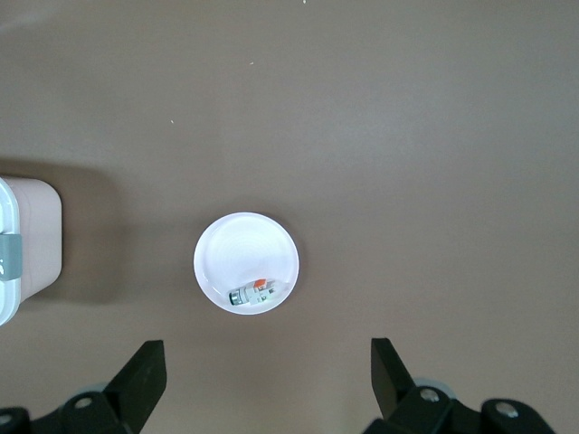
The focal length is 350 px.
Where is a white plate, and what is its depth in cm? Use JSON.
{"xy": [241, 249], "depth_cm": 62.2}
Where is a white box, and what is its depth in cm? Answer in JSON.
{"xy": [27, 244], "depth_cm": 51.9}
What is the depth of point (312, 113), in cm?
59.0
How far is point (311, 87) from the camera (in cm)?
58.4
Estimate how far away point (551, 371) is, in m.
0.64
